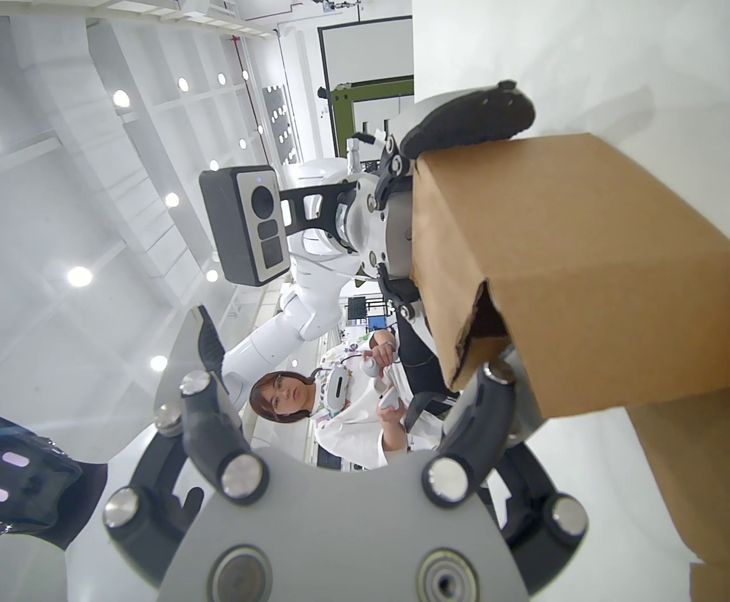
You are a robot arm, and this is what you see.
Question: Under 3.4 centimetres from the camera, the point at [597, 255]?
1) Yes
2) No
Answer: 2

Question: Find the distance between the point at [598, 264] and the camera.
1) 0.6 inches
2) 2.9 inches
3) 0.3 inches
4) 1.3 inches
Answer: 2

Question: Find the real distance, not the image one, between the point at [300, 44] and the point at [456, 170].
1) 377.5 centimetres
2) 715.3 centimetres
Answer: 2

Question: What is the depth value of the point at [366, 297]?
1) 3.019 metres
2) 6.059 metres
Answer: 2

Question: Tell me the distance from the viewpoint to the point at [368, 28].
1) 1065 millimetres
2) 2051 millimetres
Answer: 1

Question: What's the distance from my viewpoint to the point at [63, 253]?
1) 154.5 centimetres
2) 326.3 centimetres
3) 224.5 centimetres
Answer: 2

